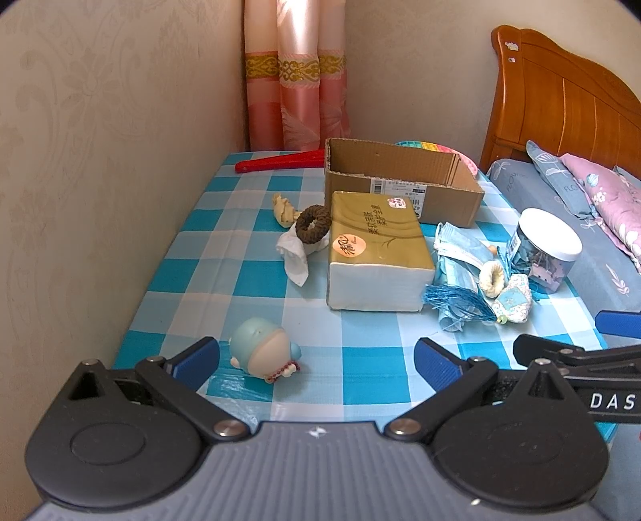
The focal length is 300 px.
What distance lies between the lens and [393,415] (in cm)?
21.0

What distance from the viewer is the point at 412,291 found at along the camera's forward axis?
0.268 meters

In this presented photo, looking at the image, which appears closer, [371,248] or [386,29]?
[371,248]

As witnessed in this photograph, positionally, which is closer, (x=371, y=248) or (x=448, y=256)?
(x=371, y=248)

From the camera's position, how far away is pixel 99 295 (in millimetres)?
220

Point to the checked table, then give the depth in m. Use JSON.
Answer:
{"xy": [240, 276], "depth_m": 0.326}

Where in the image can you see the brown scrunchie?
(312, 224)

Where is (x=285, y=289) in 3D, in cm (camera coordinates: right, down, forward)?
(-3.3, 2.1, 31.1)

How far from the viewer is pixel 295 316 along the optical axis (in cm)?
28.6

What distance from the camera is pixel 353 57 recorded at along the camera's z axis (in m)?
0.973

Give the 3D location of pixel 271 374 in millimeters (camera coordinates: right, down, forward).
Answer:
(-35, 79, 215)

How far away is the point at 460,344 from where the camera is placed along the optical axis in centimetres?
26.0

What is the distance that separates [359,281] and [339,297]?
27 millimetres

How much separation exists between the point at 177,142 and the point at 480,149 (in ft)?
4.466

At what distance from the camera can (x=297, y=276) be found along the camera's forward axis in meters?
0.306

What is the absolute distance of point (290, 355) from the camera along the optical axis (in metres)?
0.224

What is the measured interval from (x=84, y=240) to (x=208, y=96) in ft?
1.200

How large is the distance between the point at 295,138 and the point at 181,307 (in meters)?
0.506

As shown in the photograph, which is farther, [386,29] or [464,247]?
[386,29]
